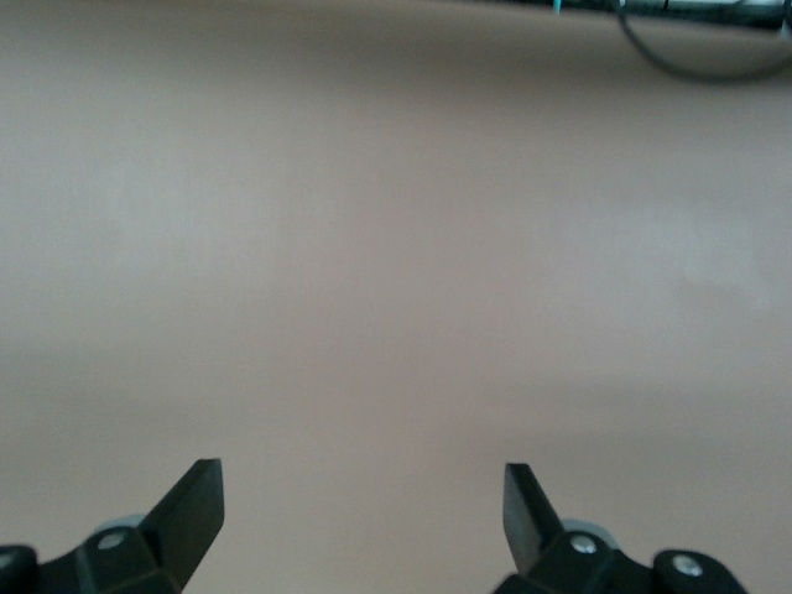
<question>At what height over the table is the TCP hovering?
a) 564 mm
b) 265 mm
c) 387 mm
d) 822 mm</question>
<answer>c</answer>
